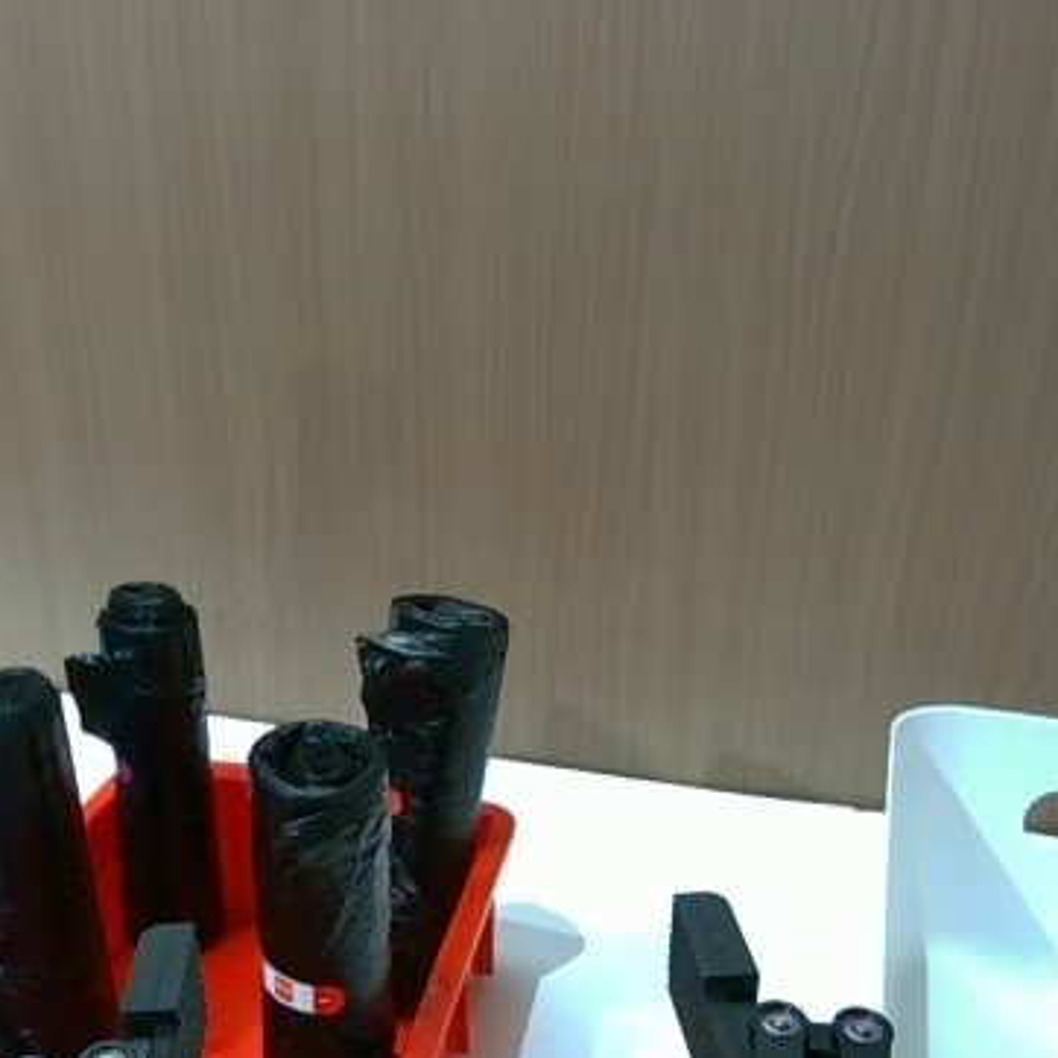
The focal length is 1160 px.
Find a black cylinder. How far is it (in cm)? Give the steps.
Position in the image: (320, 778)
Opposite edges: (265, 964), (388, 958)
Span in the image = sqrt((388 - 265)^2 + (964 - 958)^2) = 123 px
True span: about 3.7 cm
Depth = focal length * true span / span in the image = 1160 * 3.7 / 123 = 34.9 cm
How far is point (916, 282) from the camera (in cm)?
50.9
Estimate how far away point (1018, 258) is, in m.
0.49
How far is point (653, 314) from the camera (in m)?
0.55
